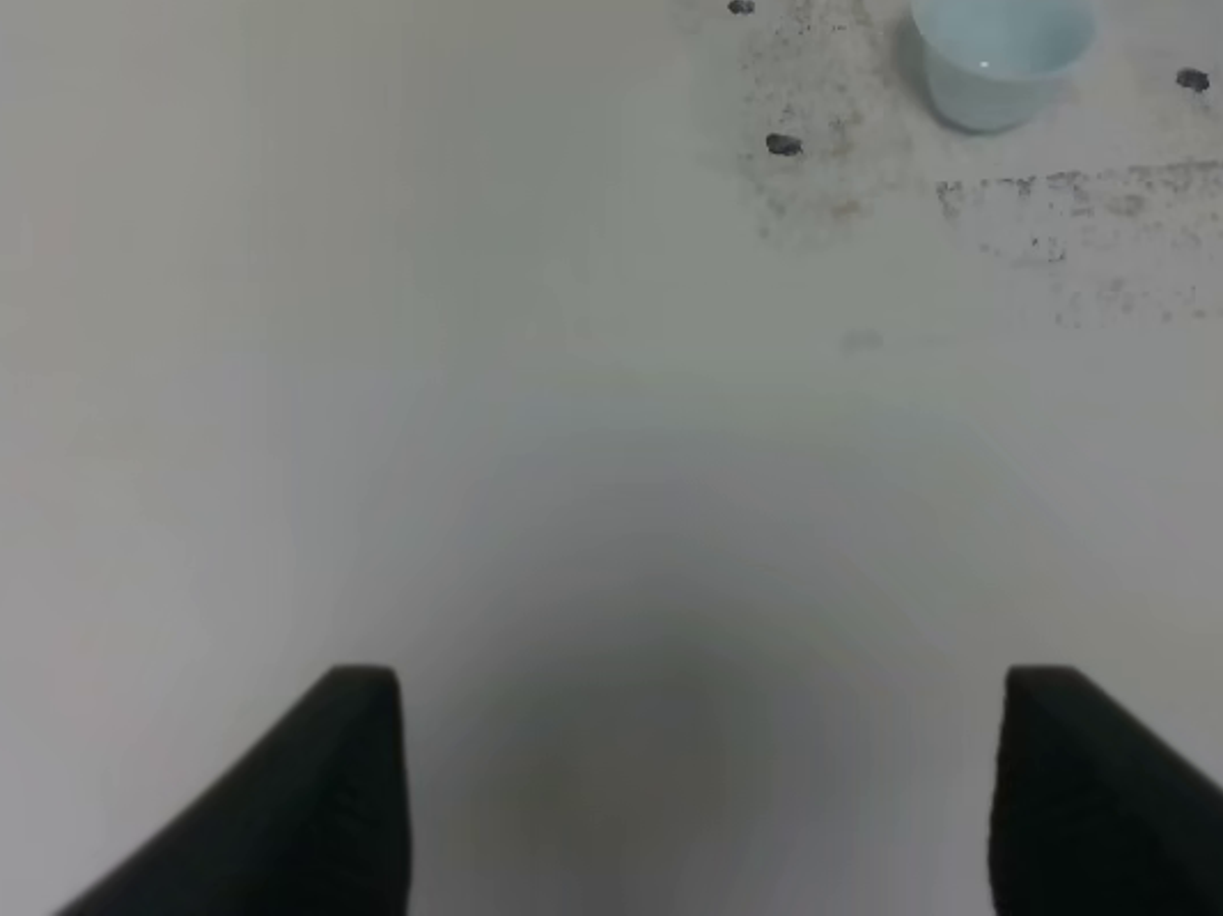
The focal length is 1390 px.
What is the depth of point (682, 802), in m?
0.326
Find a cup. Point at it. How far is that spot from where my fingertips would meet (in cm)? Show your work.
Where the fingertips would meet: pixel (714, 713), depth ≈ 12.4 cm
Cup: pixel (1001, 14), depth ≈ 44.2 cm
Forward = object depth - fingertip depth = 44.2 - 12.4 = 31.8 cm
Right of the fingertips ≈ 10.0 cm
Down from the fingertips ≈ -14.4 cm
Distance = sqrt(forward^2 + right^2 + down^2) = sqrt(31.8^2 + 10.0^2 + (-14.4)^2) = 36.3 cm
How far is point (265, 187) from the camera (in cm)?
42.5
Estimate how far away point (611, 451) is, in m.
0.378
